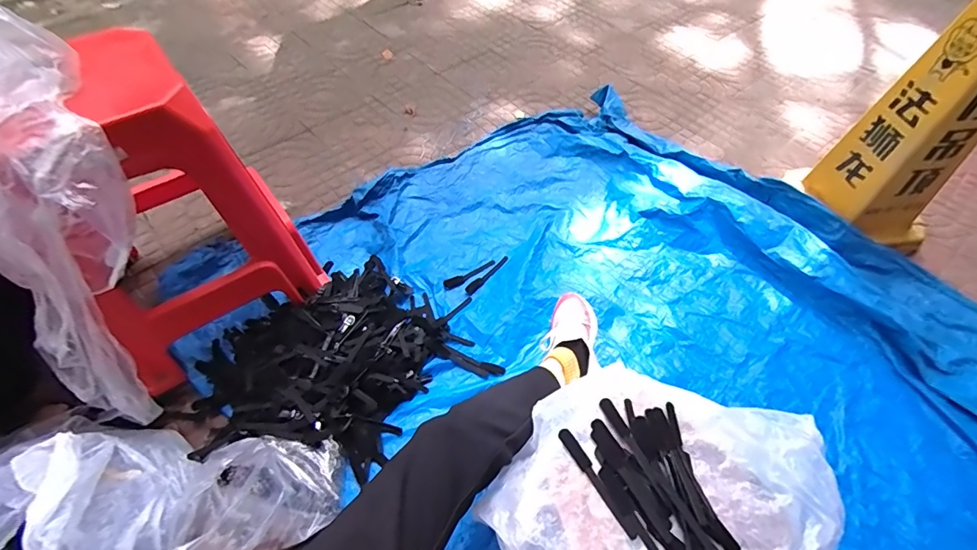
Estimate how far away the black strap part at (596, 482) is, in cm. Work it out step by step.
Edge pixels: (561, 429), (637, 535)
Physical span ≈ 16.1 cm
Span in pixels = √((637 − 561)² + (535 − 429)²) = 130 px
Focal length ≈ 450 px
Depth = focal length × physical span / span in pixels = 450 × 16.1 / 130 = 55.7 cm
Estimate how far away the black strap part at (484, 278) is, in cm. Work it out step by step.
Edge pixels: (466, 293), (506, 256)
Physical span ≈ 13.0 cm
Span in pixels = √((506 − 466)² + (293 − 256)²) = 54 px
Depth = focal length × physical span / span in pixels = 450 × 13.0 / 54 = 108.3 cm
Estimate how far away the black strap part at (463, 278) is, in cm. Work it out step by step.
Edge pixels: (443, 285), (495, 262)
Physical span ≈ 13.3 cm
Span in pixels = √((495 − 443)² + (285 − 262)²) = 57 px
Depth = focal length × physical span / span in pixels = 450 × 13.3 / 57 = 105.0 cm
